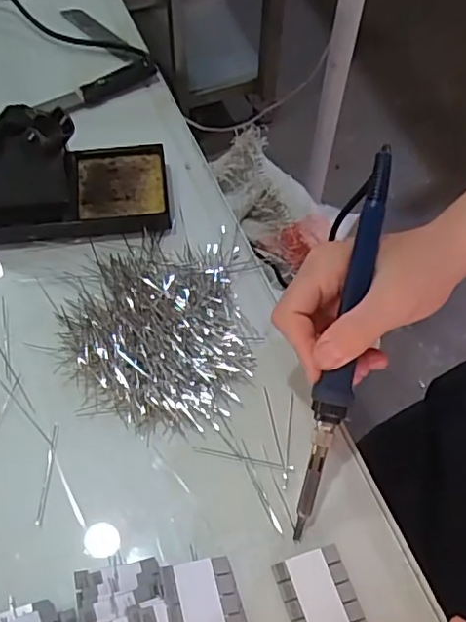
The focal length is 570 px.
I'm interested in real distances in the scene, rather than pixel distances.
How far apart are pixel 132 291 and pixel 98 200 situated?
83 mm

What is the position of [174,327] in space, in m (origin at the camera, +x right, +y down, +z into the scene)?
(-0.040, 0.012, 0.384)

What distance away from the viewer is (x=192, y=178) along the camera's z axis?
477mm

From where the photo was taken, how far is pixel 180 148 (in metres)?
0.494

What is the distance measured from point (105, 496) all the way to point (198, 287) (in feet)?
0.517

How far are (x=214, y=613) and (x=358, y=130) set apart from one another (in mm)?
1473

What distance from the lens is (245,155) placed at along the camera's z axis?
0.983 metres

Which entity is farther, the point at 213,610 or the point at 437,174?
the point at 437,174

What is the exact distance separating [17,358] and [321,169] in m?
1.015

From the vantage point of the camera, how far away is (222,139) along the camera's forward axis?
5.103ft

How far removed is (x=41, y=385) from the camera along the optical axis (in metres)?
0.366

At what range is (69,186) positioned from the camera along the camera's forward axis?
1.404 feet

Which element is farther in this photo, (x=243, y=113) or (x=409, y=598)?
(x=243, y=113)

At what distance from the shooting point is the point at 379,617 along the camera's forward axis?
0.301 m

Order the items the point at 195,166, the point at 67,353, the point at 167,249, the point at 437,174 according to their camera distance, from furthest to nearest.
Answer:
1. the point at 437,174
2. the point at 195,166
3. the point at 167,249
4. the point at 67,353

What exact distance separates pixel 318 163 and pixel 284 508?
104.5 cm

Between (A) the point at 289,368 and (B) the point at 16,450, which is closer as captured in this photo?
(B) the point at 16,450

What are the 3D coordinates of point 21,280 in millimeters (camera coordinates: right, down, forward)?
(-151, -21, 412)

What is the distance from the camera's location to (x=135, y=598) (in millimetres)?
283

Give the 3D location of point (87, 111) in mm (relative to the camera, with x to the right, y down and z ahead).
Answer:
(-124, -166, 510)

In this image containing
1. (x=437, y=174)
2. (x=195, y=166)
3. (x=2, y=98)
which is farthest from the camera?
(x=437, y=174)

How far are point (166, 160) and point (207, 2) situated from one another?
113.8 centimetres

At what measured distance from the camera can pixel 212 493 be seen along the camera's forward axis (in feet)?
1.088
